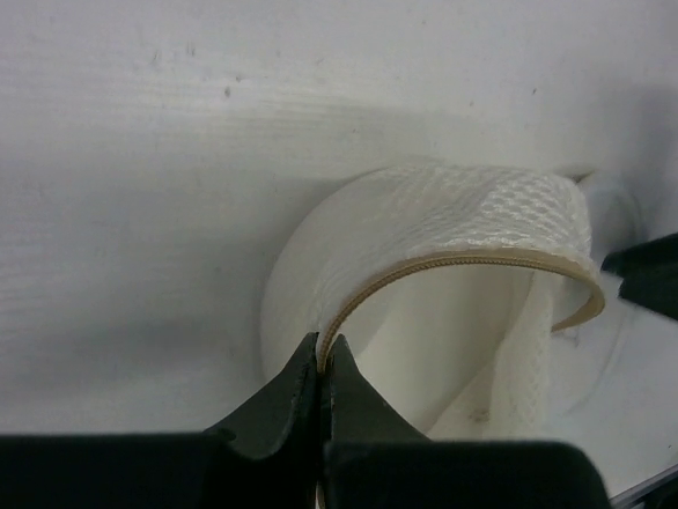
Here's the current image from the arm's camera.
Quick sanity check: the spot at pixel <464, 366> more than 0.5 meters out from the camera?
a) No b) Yes
a
which of the spot at pixel <209, 190> and the spot at pixel <584, 44> does the camera see from farther away
a) the spot at pixel <209, 190> b) the spot at pixel <584, 44>
b
Depth of the spot at pixel <617, 487> from the viewer?
a) 0.62 meters b) 1.73 meters c) 1.03 meters d) 0.37 meters
d
I want to know how far the spot at pixel <126, 74> is from the camera.
a) 0.15 meters b) 0.33 meters c) 0.72 meters
a
What depth does the camera see the spot at pixel <590, 353> at?
a) 0.78 meters b) 0.19 meters c) 0.49 meters d) 0.31 meters
d
